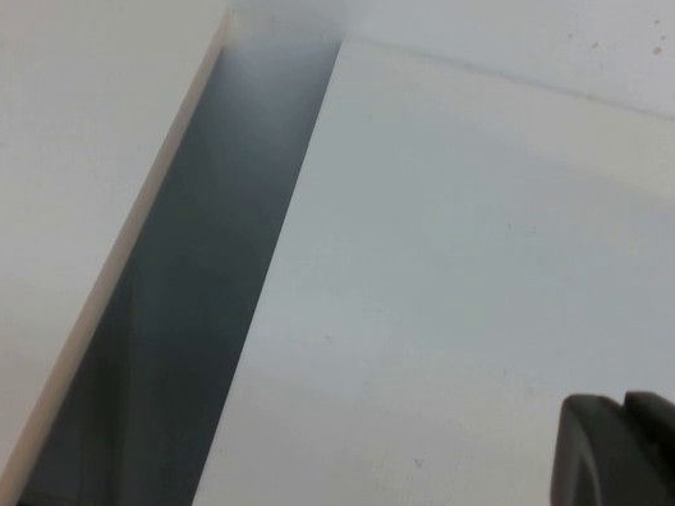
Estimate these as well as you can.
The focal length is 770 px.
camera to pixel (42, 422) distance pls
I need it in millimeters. Approx. 285 millimeters
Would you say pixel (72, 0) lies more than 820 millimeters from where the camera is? Nope
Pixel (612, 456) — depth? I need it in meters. Approx. 0.091 meters
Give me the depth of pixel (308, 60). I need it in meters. Approx. 0.594 meters
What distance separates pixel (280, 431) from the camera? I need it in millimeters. Approx. 290 millimeters
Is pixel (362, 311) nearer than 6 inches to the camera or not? Nope
